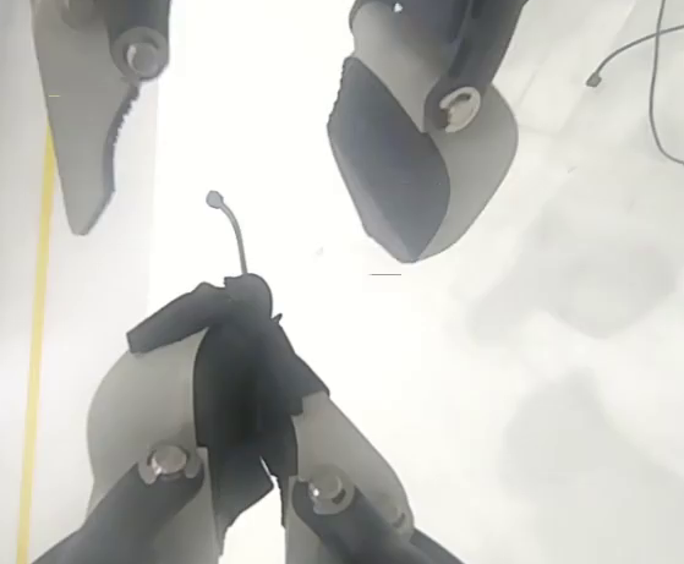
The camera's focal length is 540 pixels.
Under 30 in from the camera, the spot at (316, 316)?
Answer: yes
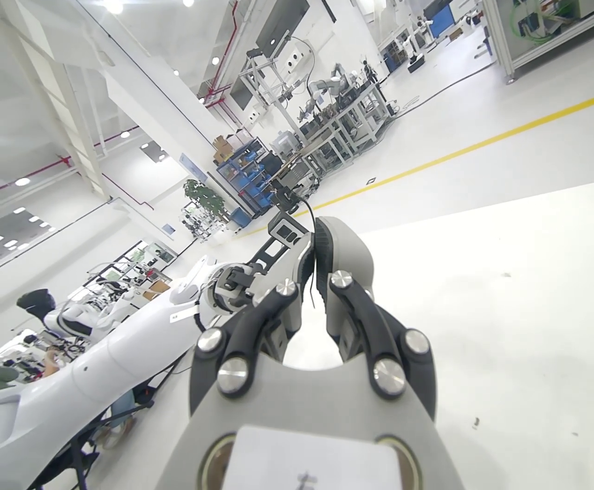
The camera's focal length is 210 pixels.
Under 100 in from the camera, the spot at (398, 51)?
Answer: no
